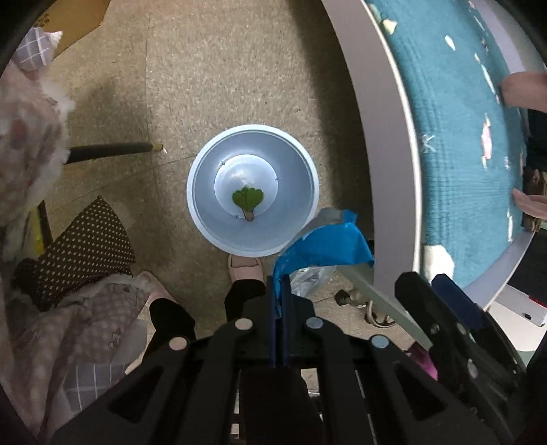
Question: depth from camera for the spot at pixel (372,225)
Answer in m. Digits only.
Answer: 0.736

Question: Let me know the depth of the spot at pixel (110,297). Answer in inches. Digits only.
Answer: 13.6

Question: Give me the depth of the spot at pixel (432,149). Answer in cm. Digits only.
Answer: 24.0

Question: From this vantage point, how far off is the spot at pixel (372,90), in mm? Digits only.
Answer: 299

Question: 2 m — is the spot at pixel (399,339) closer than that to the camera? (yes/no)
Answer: Yes.

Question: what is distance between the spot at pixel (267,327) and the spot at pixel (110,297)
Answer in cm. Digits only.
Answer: 46.8

